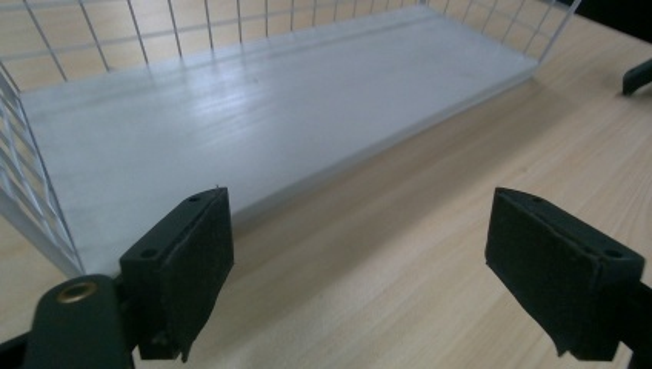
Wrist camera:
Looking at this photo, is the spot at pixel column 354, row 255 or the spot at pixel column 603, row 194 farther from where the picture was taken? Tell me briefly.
I think the spot at pixel column 603, row 194.
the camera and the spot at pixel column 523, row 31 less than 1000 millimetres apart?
Yep
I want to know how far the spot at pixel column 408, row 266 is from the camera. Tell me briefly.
Around 173 millimetres.
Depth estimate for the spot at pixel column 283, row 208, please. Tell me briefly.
I'd estimate 188 millimetres.
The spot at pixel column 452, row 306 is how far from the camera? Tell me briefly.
About 162 millimetres.
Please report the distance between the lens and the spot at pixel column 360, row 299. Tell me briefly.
The spot at pixel column 360, row 299 sits about 159 millimetres away.
